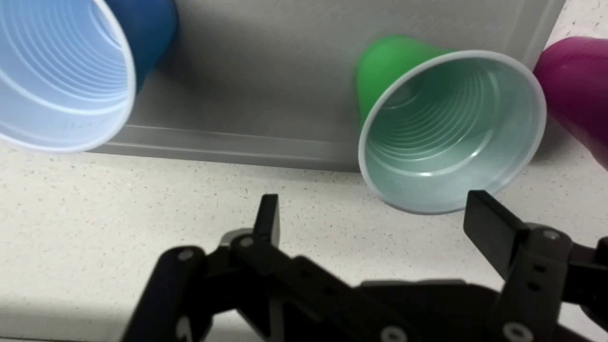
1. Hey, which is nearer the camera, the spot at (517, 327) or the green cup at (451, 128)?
The spot at (517, 327) is nearer the lens.
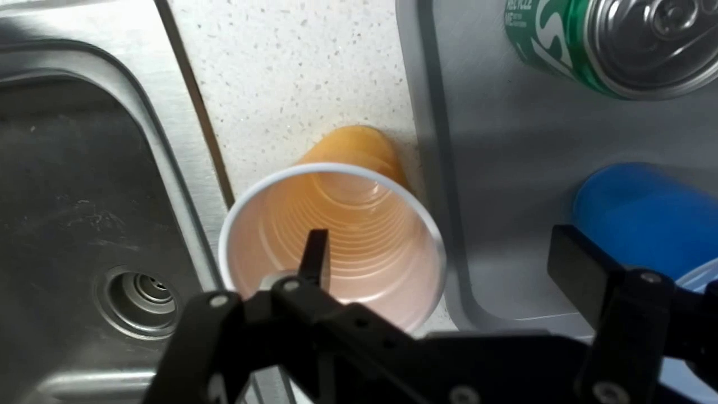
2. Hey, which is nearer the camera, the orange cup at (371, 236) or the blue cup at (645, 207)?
The blue cup is nearer the lens.
